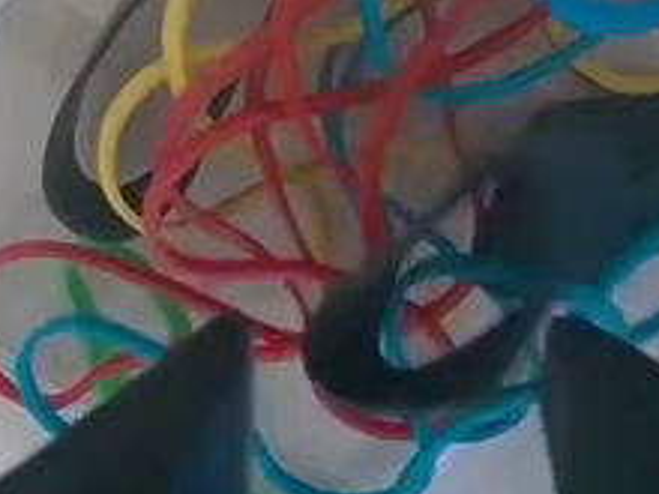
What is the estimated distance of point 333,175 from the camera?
146 mm

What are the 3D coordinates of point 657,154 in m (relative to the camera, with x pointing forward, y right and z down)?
(0.143, 0.048, -0.014)

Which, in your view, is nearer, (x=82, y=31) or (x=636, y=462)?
(x=636, y=462)

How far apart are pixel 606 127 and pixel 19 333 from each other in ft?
0.365

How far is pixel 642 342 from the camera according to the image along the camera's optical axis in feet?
0.596

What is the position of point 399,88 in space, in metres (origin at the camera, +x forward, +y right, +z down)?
(0.136, 0.010, -0.022)

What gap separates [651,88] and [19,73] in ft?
0.345

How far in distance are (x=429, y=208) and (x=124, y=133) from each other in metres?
0.050

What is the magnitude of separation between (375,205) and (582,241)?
1.16 inches

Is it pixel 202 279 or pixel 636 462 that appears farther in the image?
pixel 202 279

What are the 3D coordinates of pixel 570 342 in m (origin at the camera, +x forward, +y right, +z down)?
(0.096, 0.023, 0.009)

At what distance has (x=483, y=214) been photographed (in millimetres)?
147

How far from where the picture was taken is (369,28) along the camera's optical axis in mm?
131

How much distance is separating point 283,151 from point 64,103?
0.142 ft

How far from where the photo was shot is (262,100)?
134mm

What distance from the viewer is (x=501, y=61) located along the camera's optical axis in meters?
0.147

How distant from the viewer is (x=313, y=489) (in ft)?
0.633

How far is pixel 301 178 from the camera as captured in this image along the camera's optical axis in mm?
148

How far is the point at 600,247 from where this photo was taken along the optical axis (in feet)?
0.451

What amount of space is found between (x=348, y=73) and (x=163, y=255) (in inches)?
1.56
